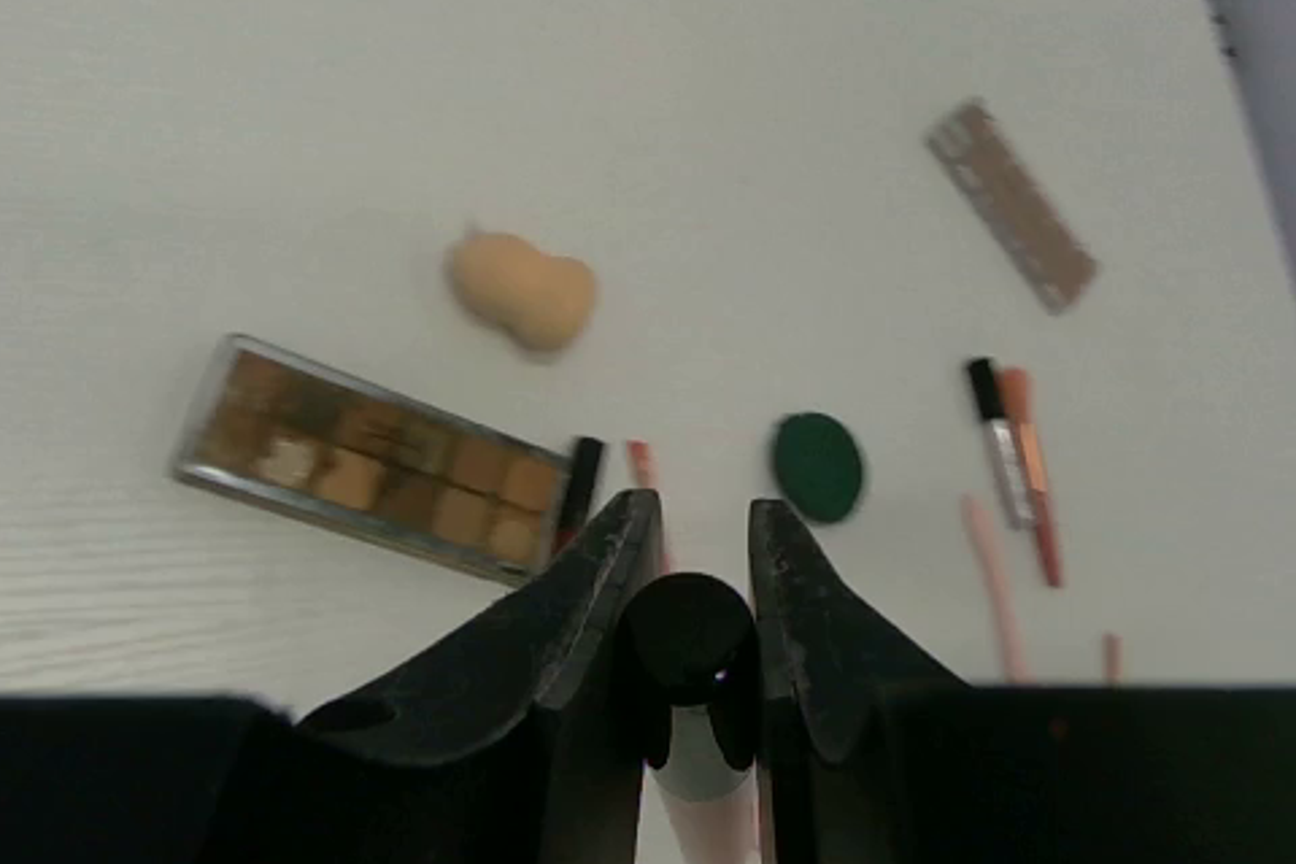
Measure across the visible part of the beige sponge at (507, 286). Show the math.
Actual size ≈ 5.9 cm
Edge pixels: (445, 262), (591, 320)
Size in pixels = sqrt((591 - 445)^2 + (320 - 262)^2) = 157 px
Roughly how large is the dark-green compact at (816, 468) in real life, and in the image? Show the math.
Actual size ≈ 5.2 cm
Edge pixels: (816, 411), (816, 525)
Size in pixels = 525 - 411 = 114 px
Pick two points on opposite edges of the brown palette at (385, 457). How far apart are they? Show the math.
Actual size ≈ 5.2 cm
Edge pixels: (360, 534), (406, 399)
Size in pixels = sqrt((406 - 360)^2 + (534 - 399)^2) = 143 px
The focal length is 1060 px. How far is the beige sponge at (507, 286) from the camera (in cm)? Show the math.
Distance from the camera = focal length * actual size / size in pixels = 1060 * 5.9 / 157 = 39.8 cm
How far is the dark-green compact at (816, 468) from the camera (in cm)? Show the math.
Distance from the camera = focal length * actual size / size in pixels = 1060 * 5.2 / 114 = 48.4 cm
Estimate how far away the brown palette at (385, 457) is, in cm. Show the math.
Distance from the camera = focal length * actual size / size in pixels = 1060 * 5.2 / 143 = 38.5 cm
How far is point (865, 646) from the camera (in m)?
0.091
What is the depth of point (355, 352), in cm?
38.4
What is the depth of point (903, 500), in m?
0.505
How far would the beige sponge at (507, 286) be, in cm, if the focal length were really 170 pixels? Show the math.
Distance from the camera = focal length * actual size / size in pixels = 170 * 5.9 / 157 = 6.4 cm
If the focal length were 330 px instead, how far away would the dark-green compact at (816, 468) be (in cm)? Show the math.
Distance from the camera = focal length * actual size / size in pixels = 330 * 5.2 / 114 = 15.1 cm
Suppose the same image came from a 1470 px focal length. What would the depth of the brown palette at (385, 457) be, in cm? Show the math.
Distance from the camera = focal length * actual size / size in pixels = 1470 * 5.2 / 143 = 53.5 cm
